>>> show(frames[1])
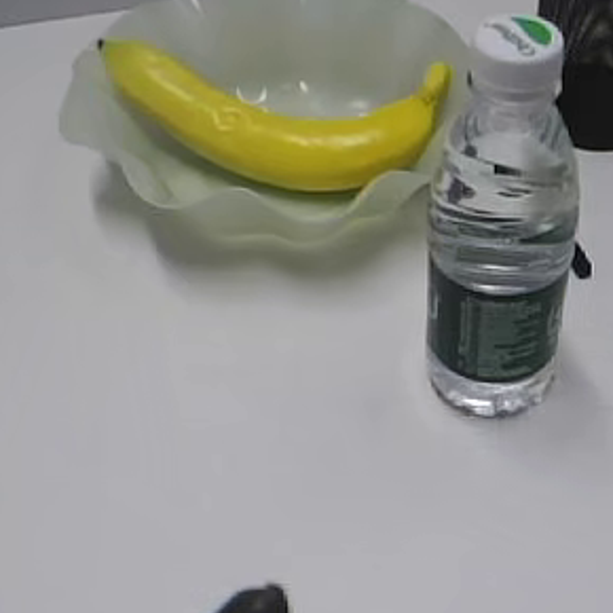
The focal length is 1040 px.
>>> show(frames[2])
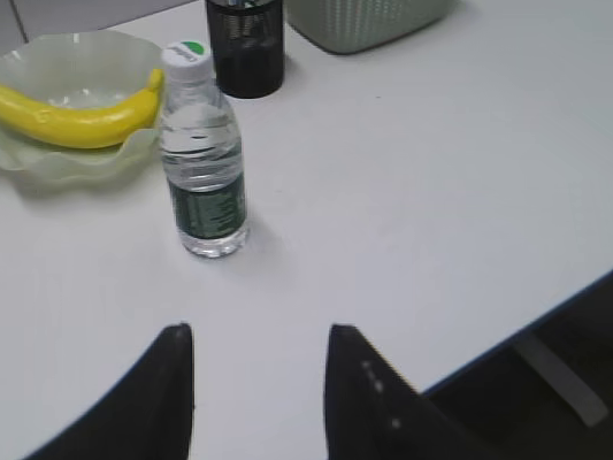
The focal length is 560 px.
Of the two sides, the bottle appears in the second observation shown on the left.
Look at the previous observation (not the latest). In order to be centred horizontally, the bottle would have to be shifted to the left.
